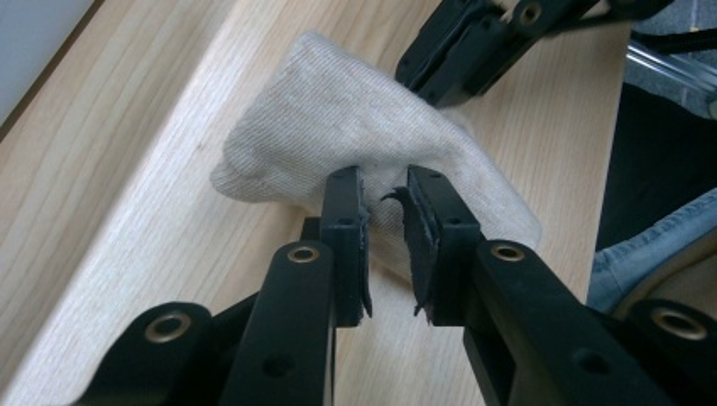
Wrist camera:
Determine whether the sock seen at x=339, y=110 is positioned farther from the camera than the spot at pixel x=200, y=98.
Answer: No
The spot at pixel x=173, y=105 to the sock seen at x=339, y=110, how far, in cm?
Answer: Around 8.8 centimeters.
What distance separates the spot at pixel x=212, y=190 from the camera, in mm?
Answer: 132 millimeters.
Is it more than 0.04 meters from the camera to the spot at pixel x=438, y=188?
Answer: Yes
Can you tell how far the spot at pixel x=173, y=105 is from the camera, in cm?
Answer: Looks like 13.8 centimeters.
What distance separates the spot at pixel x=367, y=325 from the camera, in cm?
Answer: Roughly 12.8 centimeters.
